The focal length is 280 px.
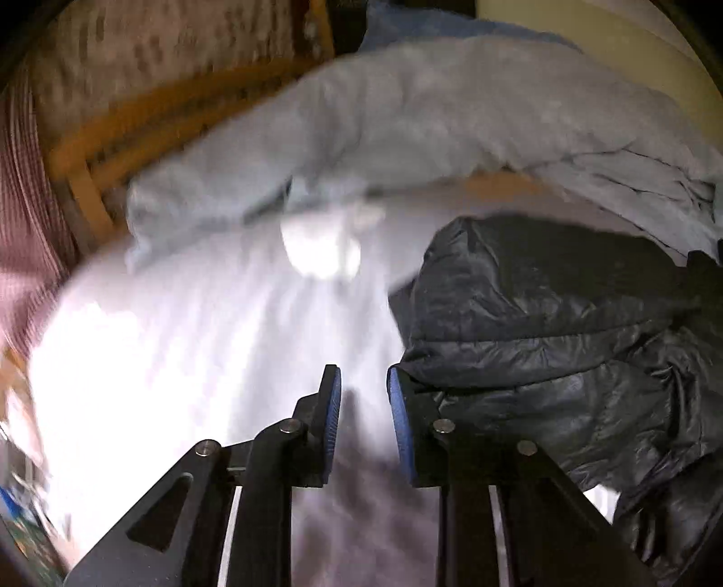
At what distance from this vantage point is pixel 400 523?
9.6 cm

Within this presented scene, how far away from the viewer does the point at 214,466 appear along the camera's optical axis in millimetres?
61

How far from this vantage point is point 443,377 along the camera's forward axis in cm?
11.1

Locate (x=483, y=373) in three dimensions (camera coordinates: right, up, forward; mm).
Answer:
(52, -30, 107)

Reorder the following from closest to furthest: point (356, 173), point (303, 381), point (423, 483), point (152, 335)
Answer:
point (423, 483), point (303, 381), point (152, 335), point (356, 173)

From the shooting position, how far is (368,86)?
1.178 feet

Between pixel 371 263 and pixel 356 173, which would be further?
pixel 356 173

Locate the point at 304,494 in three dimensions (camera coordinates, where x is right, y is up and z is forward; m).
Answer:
(-0.027, -0.093, 0.109)

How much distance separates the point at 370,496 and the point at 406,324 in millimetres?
101

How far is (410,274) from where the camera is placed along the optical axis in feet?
0.674

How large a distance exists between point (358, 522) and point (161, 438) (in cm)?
13.0

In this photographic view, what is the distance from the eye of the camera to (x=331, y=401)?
99mm

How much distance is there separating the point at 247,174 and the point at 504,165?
37.1 centimetres

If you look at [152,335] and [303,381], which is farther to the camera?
[152,335]

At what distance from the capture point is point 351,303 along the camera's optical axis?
0.629 ft

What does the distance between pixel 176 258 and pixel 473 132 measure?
43.1 centimetres

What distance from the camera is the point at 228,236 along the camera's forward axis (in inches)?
11.14

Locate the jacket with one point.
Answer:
(565, 339)
